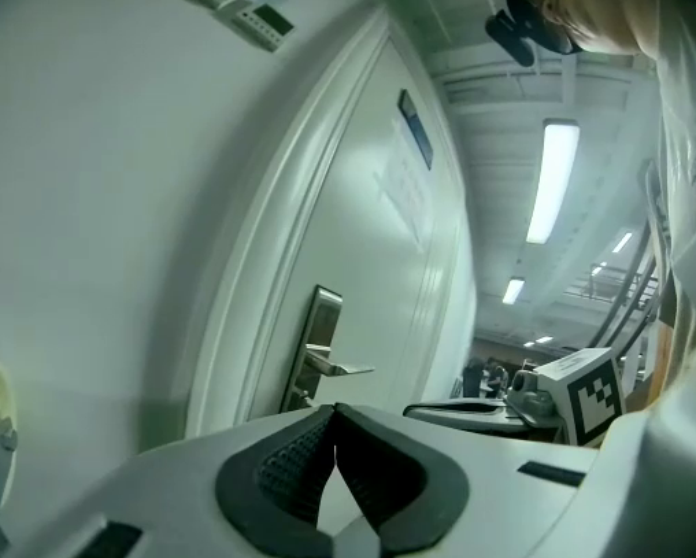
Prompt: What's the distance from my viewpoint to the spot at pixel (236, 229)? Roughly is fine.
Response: Around 0.22 m.

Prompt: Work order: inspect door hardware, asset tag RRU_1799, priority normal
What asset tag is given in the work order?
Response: The asset tag is RRU_1799.

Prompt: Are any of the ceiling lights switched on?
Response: Yes, they are on.

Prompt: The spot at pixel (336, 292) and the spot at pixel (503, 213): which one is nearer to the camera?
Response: The spot at pixel (336, 292) is nearer.

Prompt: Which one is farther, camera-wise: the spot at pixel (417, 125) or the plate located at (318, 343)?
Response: I'd go with the spot at pixel (417, 125).

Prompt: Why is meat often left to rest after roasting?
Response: Resting helps the meat keep more of its juices when it is cut.

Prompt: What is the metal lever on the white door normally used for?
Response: It is used to unlatch the door so it can be opened.

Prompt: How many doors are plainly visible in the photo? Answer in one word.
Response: One

